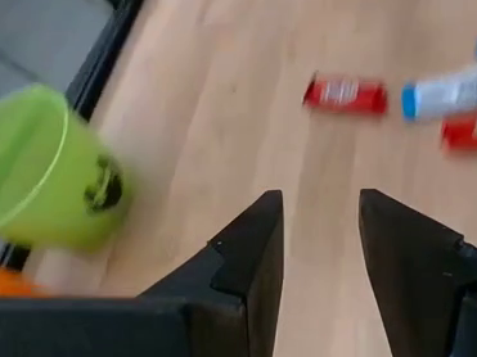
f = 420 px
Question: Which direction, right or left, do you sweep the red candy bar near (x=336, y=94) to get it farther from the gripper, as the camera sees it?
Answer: right

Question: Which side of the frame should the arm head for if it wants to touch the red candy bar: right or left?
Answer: right

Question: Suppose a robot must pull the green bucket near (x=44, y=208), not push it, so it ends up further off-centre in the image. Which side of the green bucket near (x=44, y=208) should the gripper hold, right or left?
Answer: left

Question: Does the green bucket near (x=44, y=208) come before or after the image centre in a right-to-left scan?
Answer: after

